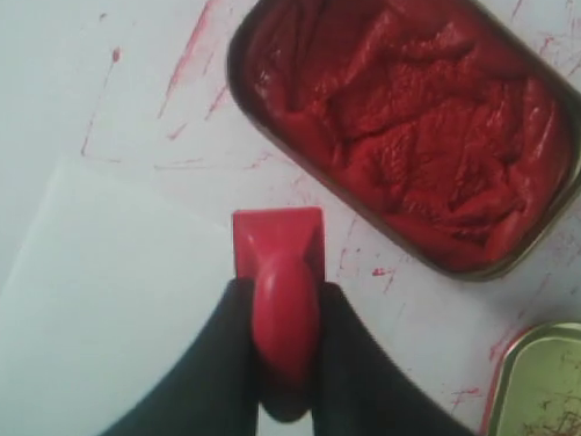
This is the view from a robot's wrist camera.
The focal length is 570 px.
Find a white paper and give the pixel. Answer: [97, 283]
Camera-to-white table at pixel [191, 50] range? Give it in m. Leave out the unit. Answer: 0.223
